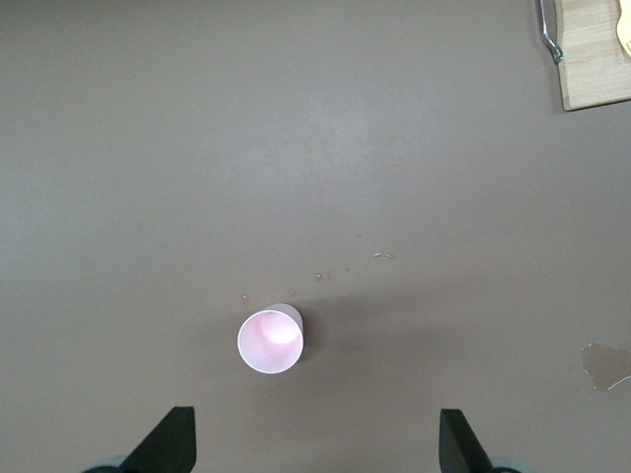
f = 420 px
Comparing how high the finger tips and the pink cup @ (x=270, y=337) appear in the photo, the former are lower.
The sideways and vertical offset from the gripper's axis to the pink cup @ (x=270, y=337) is 0.092 metres to the left and 0.075 metres down.
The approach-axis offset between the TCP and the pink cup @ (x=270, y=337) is 0.390 metres.
